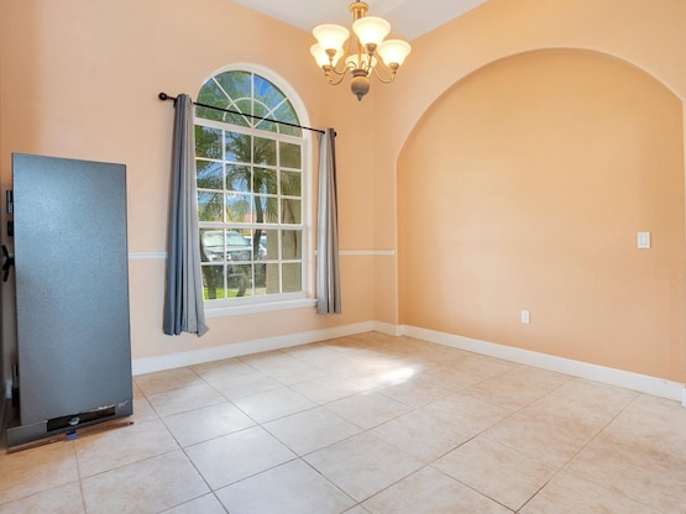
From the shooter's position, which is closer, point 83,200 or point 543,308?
point 83,200

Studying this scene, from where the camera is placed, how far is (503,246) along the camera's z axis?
3621mm

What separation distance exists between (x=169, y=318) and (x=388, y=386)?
191cm

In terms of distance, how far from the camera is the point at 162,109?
3.35 metres

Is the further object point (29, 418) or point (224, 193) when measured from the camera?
point (224, 193)

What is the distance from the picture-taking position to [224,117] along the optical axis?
3.76m

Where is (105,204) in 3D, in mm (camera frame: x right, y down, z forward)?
(-1422, -315, 2342)

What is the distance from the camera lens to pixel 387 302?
4669 mm

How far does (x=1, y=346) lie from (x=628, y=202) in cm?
452

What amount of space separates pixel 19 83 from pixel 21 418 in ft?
7.52

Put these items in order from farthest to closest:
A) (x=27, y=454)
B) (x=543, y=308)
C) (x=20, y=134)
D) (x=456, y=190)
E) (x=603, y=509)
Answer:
(x=456, y=190), (x=543, y=308), (x=20, y=134), (x=27, y=454), (x=603, y=509)

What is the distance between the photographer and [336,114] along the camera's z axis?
14.7 ft

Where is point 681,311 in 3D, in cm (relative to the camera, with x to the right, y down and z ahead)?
(235, 38, 257)

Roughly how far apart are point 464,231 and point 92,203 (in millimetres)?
3206

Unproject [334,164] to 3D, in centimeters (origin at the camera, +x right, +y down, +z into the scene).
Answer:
(-9, -104, 431)

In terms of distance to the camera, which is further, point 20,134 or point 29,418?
point 20,134

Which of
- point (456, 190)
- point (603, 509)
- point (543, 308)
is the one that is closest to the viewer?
point (603, 509)

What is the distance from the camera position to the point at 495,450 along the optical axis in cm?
200

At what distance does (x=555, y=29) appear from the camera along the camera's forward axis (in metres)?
3.06

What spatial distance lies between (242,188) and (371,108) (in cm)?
201

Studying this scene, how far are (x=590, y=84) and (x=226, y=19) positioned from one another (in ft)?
10.8

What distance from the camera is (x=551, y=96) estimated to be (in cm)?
321

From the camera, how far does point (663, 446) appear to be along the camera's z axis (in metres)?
2.00
